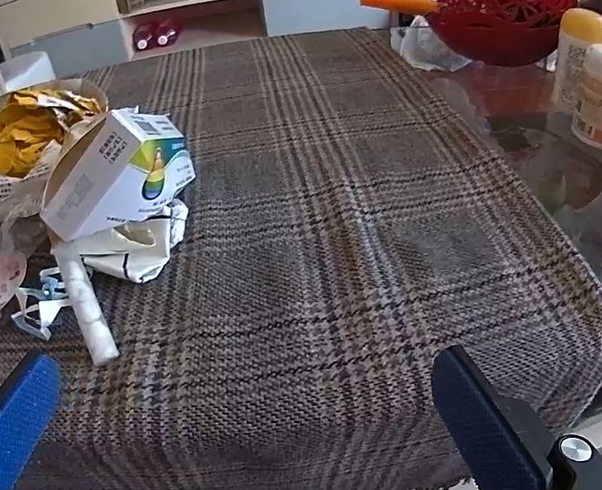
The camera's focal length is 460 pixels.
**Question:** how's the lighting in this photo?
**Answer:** it's fairly soft and even, bright enough to see everything clearly.

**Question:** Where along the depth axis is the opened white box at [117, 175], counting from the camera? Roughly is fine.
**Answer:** About 8 in from the camera.

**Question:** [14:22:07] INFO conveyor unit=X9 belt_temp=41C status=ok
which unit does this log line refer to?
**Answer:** unit X9

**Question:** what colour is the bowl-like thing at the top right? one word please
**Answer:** red

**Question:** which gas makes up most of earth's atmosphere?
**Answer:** nitrogen

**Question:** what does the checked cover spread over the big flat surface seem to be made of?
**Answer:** woven fabric

